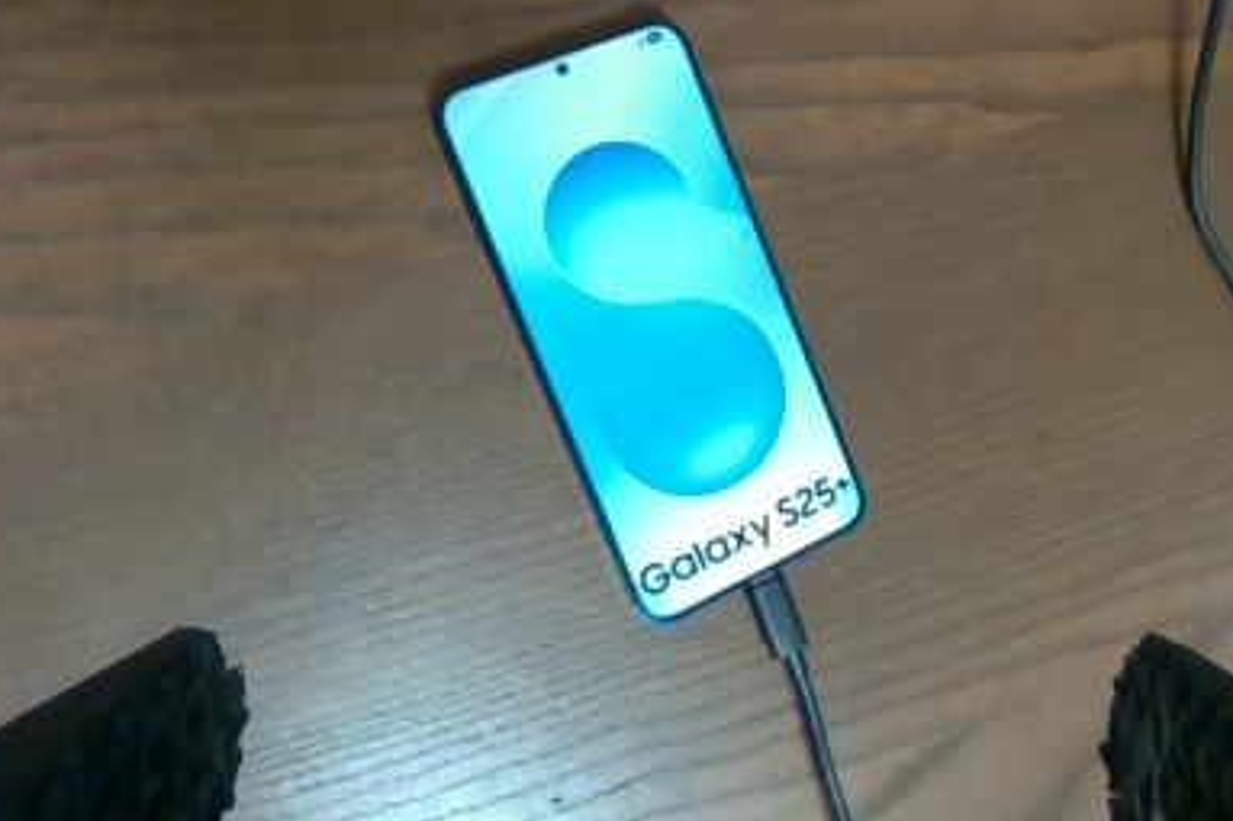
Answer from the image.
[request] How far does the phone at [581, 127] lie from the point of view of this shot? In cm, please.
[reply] 28.7 cm.
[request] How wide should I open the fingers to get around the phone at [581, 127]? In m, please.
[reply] 0.073 m.
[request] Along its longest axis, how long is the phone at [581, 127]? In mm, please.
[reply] 157 mm.
